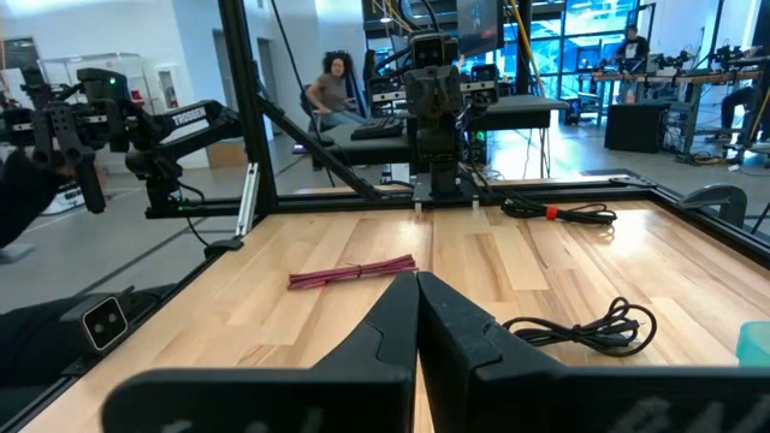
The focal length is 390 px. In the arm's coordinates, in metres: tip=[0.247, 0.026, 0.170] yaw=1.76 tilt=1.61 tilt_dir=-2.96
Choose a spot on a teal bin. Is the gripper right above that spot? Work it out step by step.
Teal bin: pixel (752, 350)
Going straight down, the gripper lands: below the image
Offset right in the image ≈ 0.222 m
Offset up in the image ≈ 0.114 m
Image right, in the arm's axes = (cos(yaw), sin(yaw)) = (cos(1.76), sin(1.76)) = (-0.188, 0.982)
Image up, in the arm's axes = (-sin(yaw), cos(yaw)) = (-0.982, -0.188)
Move = offset right * image right + offset up * image up = 0.222 * (-0.188, 0.982) + 0.114 * (-0.982, -0.188) = (-0.154, 0.197) m
Goal = tip + move = (0.247, 0.026) + (-0.154, 0.197) = (0.093, 0.223) m
Distance to move = sqrt((-0.154)^2 + 0.197^2) = 0.250 m
Lined up (within 0.02 m)? 0.250 >= 0.02, so no
